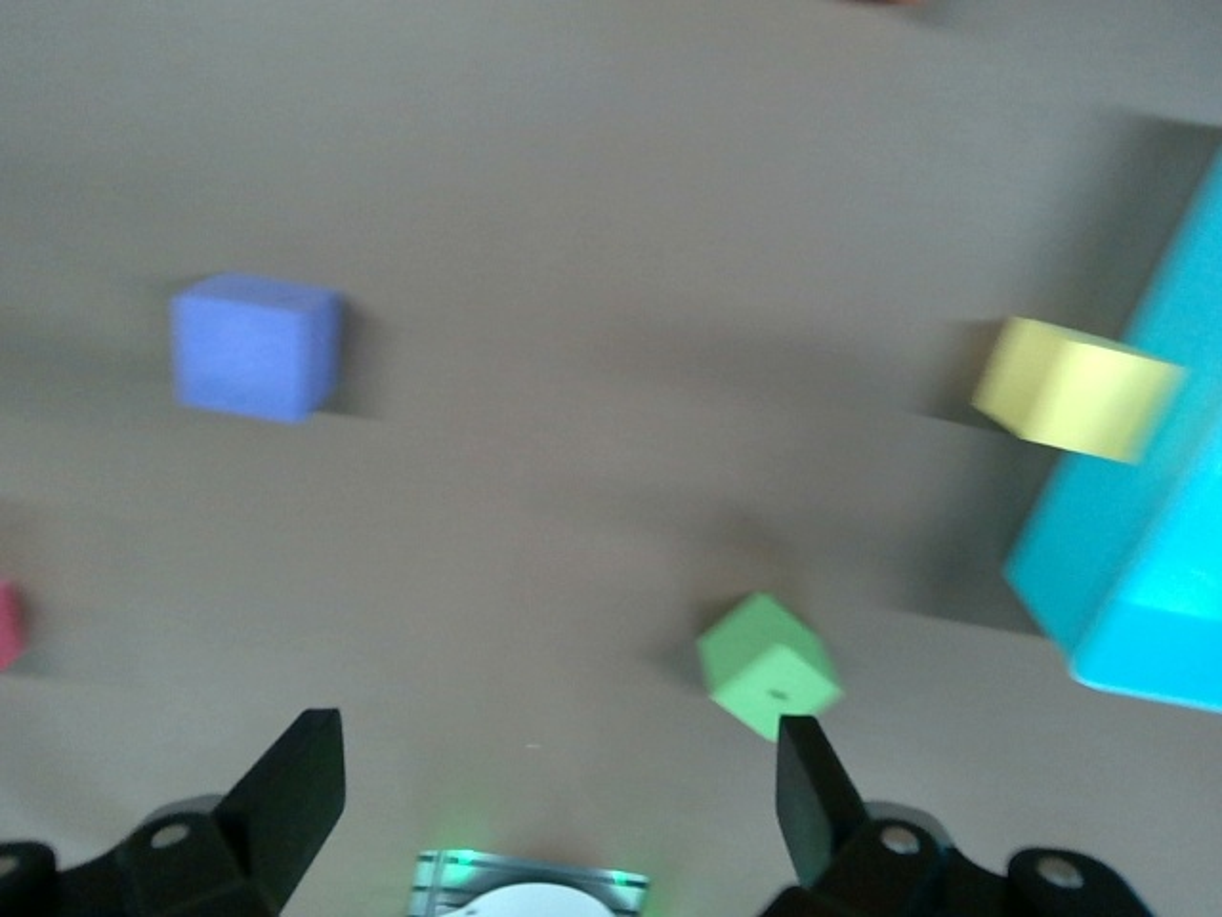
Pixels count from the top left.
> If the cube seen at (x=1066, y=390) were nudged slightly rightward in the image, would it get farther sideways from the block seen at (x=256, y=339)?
yes
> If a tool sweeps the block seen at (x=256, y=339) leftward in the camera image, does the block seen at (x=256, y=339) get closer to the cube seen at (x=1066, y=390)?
no
